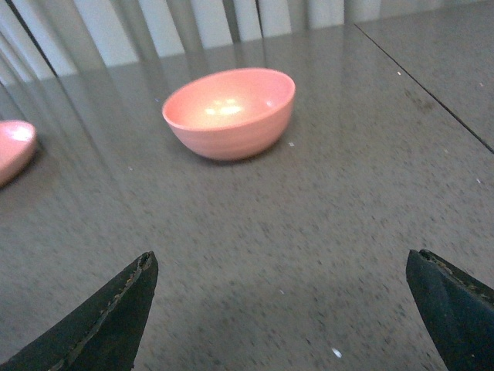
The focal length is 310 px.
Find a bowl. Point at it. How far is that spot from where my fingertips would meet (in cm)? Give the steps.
Where the fingertips would meet: at (271, 258), depth ~ 10.0 cm
Bowl: at (230, 114), depth ~ 37.3 cm
Forward = object depth - fingertip depth = 37.3 - 10.0 = 27.3 cm
Right of the fingertips ~ -2.8 cm
Down from the fingertips ~ -11.4 cm
Distance = sqrt(forward**2 + right**2 + down**2) = sqrt(27.3**2 + (-2.8)**2 + (-11.4)**2) = 29.7 cm
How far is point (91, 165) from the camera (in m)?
0.360
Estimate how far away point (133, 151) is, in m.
0.369
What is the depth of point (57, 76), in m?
0.701
